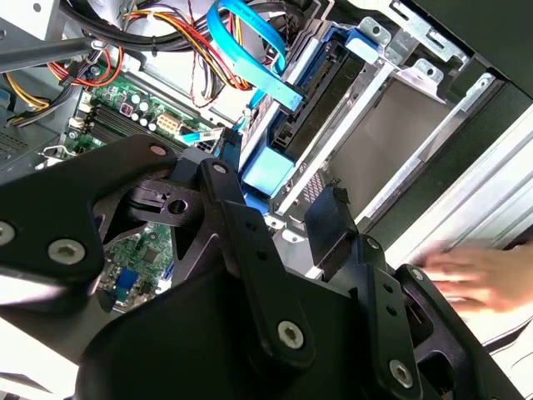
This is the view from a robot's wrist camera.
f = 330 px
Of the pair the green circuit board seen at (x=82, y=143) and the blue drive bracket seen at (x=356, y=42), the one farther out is the green circuit board.
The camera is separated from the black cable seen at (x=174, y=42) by 257 mm.
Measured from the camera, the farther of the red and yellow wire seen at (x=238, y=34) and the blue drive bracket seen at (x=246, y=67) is the red and yellow wire.
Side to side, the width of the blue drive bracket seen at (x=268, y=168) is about 23 mm.
